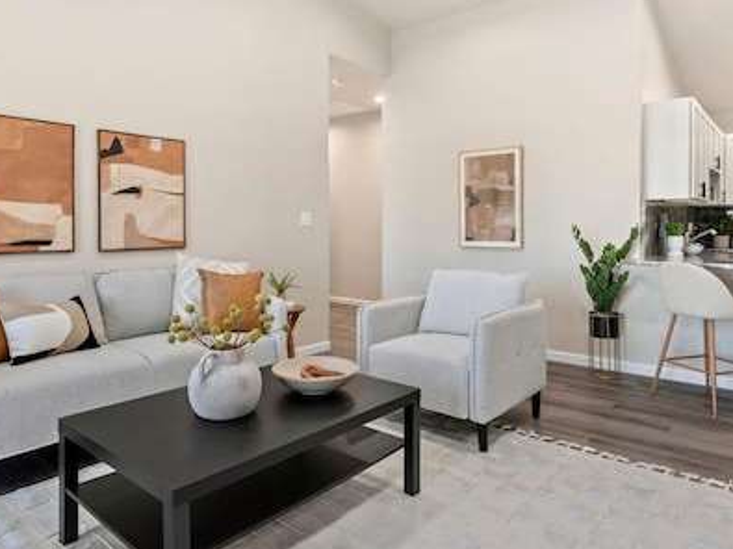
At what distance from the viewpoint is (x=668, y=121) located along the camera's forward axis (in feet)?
13.8

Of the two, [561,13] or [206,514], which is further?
[561,13]

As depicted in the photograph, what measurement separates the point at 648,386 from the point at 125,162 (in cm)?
398

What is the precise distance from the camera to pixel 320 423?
6.61ft

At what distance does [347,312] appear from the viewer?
7.20 meters

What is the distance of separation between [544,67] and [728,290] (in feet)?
7.33

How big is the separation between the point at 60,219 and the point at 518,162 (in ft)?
12.0

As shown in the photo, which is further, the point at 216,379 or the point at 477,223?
the point at 477,223

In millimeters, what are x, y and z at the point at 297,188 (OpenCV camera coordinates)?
(-605, -755, 4608)

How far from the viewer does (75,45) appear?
317 cm

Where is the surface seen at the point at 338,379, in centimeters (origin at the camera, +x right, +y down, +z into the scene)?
(-12, 42, 224)

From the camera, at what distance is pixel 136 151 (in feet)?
11.5

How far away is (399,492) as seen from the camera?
245 centimetres

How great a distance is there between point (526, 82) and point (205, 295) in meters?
3.32

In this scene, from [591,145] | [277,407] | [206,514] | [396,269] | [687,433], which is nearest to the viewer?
[206,514]

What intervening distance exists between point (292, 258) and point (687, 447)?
2975 mm

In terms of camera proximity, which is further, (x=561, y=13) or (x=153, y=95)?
(x=561, y=13)

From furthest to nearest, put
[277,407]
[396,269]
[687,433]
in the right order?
[396,269]
[687,433]
[277,407]

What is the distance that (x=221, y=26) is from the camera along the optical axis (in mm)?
3949

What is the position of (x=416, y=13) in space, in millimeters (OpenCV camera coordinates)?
(478, -2548, 5130)

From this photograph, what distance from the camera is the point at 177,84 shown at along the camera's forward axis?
3.73m

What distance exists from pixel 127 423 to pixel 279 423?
55cm

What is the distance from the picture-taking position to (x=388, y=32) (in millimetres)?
5522
